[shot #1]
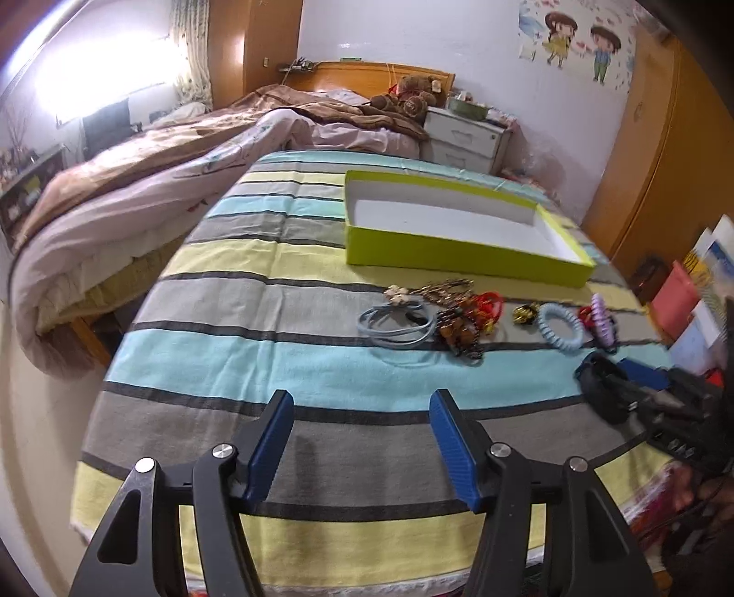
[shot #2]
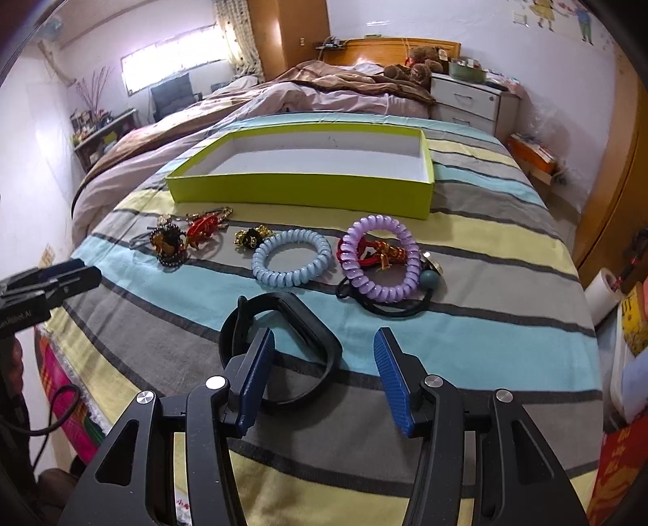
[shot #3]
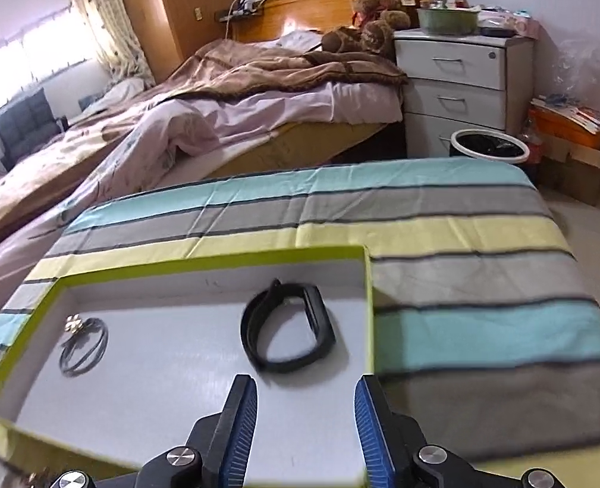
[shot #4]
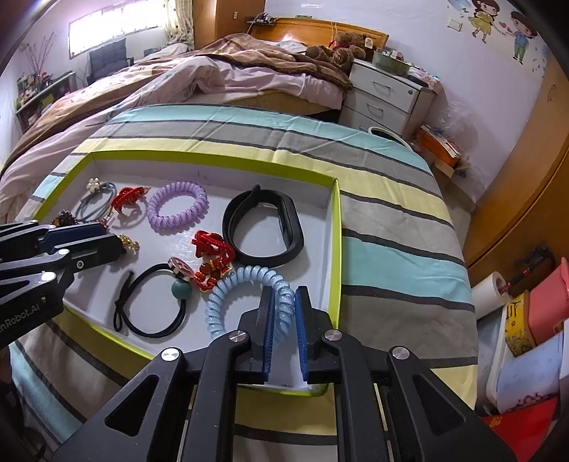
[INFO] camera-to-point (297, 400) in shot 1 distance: 14.3 cm.
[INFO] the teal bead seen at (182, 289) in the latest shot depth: 12.0 cm.
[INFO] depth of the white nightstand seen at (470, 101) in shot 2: 83.7 cm.
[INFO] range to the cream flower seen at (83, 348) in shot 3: 25.2 cm.
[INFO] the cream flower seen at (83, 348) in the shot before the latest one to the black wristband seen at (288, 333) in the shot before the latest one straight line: 17.4 cm.
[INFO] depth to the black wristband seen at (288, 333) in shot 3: 22.6 cm.
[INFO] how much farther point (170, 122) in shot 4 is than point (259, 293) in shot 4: 13.4 cm.
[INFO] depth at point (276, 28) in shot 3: 196.3 cm.
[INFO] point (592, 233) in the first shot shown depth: 101.5 cm.
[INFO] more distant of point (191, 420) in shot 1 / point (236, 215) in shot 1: Point (236, 215) in shot 1.
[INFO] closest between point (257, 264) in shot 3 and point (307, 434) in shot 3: Point (307, 434) in shot 3.
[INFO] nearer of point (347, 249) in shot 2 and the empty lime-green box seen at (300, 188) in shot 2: Point (347, 249) in shot 2.
